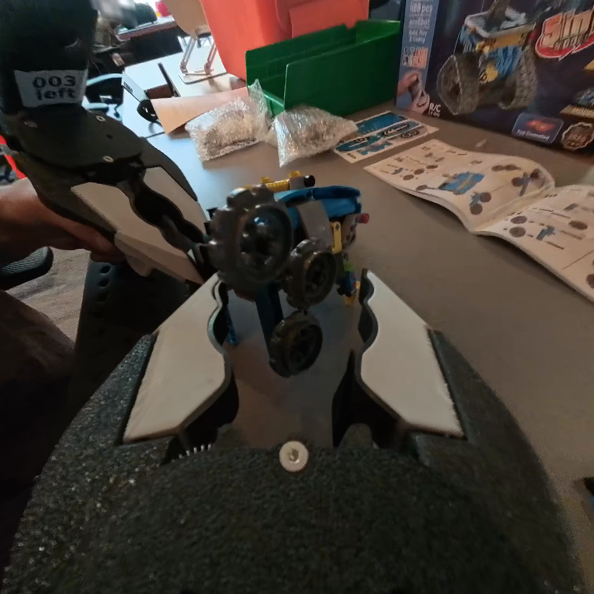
The Euclidean distance from the surface at (233, 133) to the surface at (301, 172) measures 18.3 cm.
Relative to the camera, the surface at (233, 133) sits at a depth of 46.4 cm.
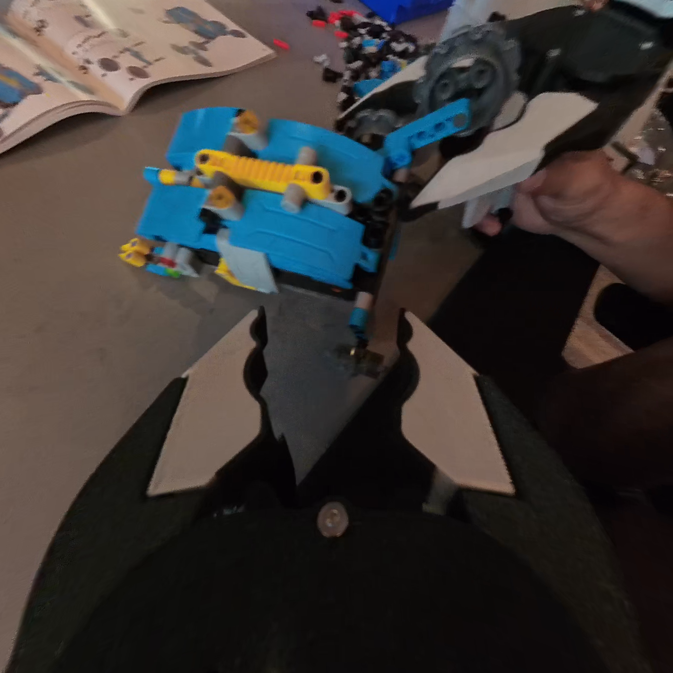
The Euclidean distance from the surface at (264, 544) to the surface at (541, 421) measures 23.1 cm.
Relative to the camera, the surface at (541, 421) sits at a depth of 20.8 cm.
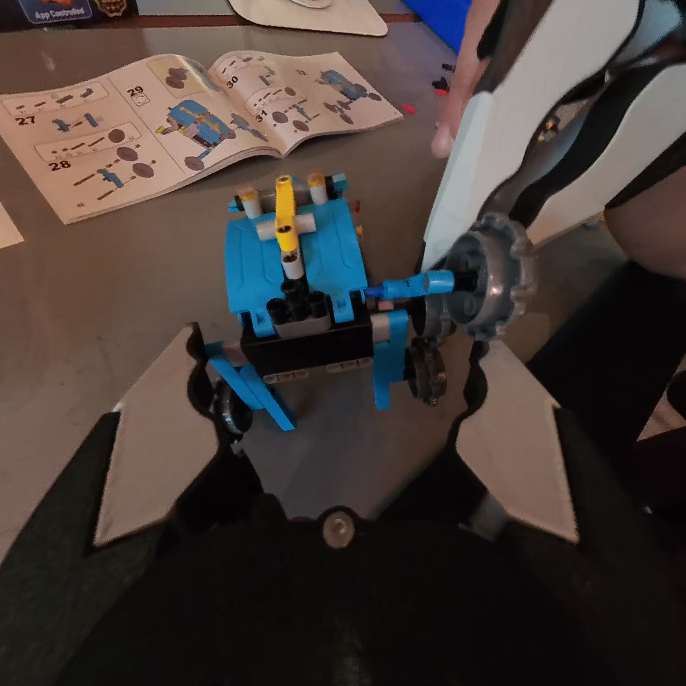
The Euclidean distance from the surface at (147, 2) to the surface at (598, 470) measures 54.0 cm.
Relative to the camera, the surface at (147, 2) sits at a depth of 31.1 cm.
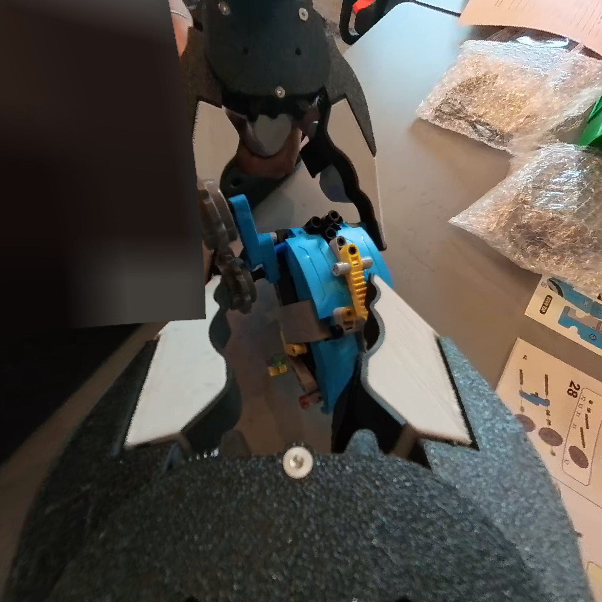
The Euclidean distance from the surface at (525, 149) to the surface at (317, 298) measures 32.1 cm.
Relative to the camera, the surface at (498, 570) sits at a depth of 3.9 cm.
